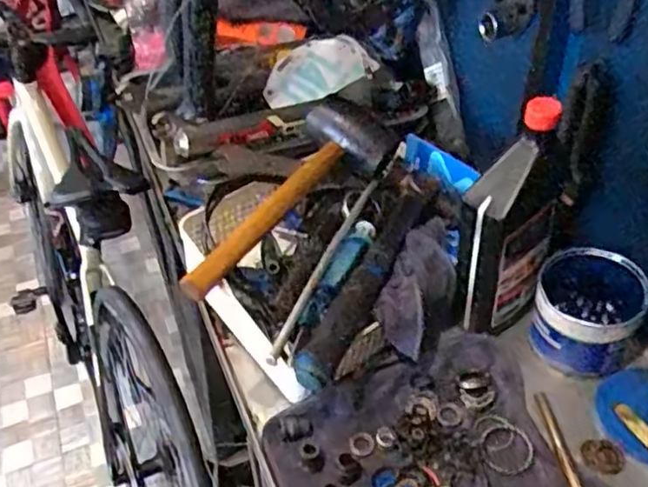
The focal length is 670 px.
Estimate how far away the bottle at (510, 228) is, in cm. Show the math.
Endpoints: (527, 100), (501, 329)
Real size ≈ 22.8 cm
Size in pixels = √((527 − 501)² + (329 − 100)²) = 230 px
Depth = focal length × real size / size in pixels = 670 × 22.8 / 230 = 66.4 cm
